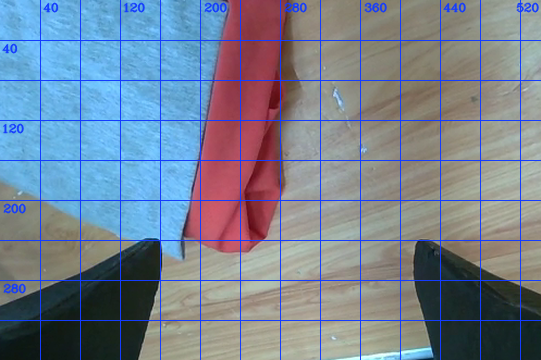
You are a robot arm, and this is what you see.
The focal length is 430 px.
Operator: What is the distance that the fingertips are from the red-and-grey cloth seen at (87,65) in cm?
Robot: Approx. 17.0 cm.
